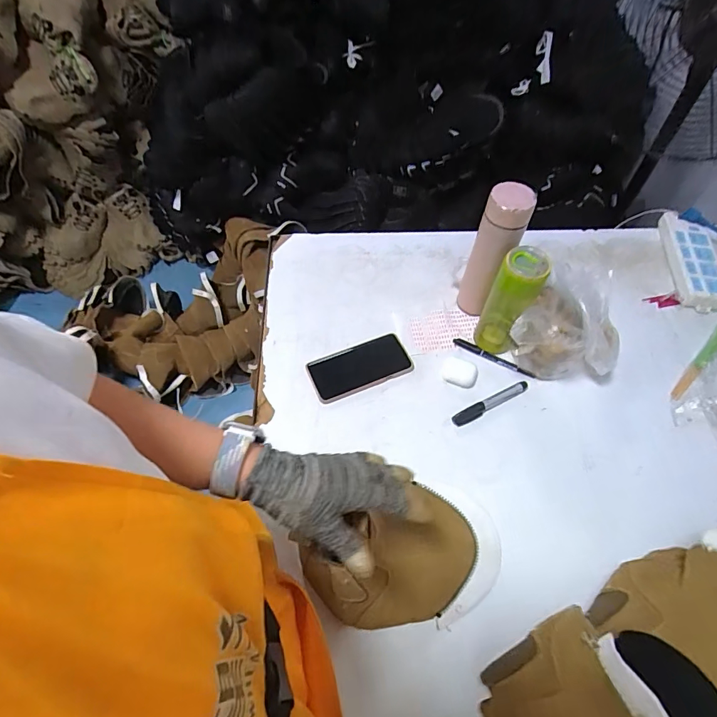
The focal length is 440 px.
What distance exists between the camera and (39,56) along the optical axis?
4.952 feet

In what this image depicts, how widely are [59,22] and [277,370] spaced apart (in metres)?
1.612

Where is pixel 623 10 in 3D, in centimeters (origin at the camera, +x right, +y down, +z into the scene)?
(83.4, -109.6, 137.8)

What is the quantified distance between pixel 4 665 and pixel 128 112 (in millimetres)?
2121

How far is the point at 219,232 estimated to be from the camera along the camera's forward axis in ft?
5.938

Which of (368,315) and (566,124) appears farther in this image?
(566,124)

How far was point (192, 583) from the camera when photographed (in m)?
0.240

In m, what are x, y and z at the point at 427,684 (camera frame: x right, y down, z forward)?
(0.079, 0.370, 0.498)

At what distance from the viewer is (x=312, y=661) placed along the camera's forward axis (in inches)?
15.22

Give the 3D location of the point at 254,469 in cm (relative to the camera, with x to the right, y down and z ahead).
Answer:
(-9.0, 9.6, 37.8)

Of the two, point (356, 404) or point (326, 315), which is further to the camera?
point (326, 315)

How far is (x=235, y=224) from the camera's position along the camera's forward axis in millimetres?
1744

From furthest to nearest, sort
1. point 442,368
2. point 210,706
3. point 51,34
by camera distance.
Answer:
point 51,34 → point 442,368 → point 210,706

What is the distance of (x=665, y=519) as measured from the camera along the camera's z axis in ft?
1.943

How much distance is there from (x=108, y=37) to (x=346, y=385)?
1797mm

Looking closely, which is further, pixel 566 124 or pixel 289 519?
pixel 566 124

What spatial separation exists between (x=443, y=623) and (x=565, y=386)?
0.403 meters

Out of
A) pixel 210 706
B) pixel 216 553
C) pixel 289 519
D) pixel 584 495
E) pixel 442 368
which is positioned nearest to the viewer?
pixel 210 706

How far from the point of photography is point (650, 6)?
4.626 feet

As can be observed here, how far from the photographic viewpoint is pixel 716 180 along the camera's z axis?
53.76 inches

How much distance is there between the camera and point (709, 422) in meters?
0.680

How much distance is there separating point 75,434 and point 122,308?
1.650 meters

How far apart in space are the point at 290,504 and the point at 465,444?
14.12 inches
